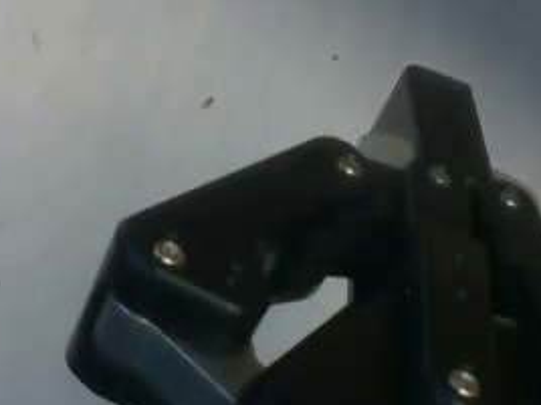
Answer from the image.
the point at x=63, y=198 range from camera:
0.377 metres
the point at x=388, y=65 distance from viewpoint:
0.379 metres
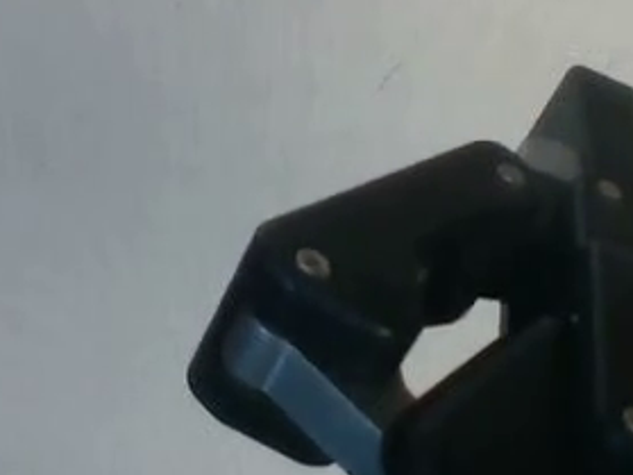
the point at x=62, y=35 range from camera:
0.504 metres
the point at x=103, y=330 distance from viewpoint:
0.604 metres
